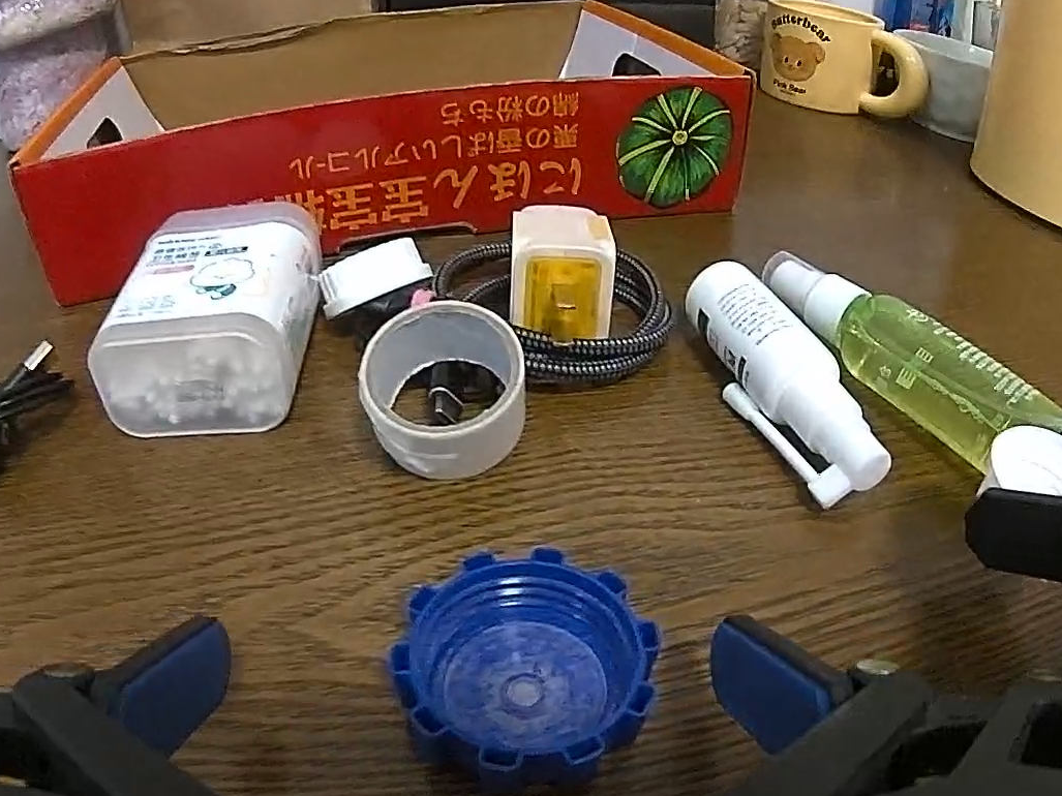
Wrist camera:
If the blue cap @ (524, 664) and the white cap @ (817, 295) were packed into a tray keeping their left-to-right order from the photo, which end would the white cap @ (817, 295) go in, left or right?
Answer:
right
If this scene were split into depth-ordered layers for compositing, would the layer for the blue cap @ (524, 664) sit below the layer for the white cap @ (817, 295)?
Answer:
no
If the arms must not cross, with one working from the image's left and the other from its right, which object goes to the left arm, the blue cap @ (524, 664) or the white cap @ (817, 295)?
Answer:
the blue cap
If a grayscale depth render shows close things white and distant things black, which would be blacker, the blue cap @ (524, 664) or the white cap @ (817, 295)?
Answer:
the white cap
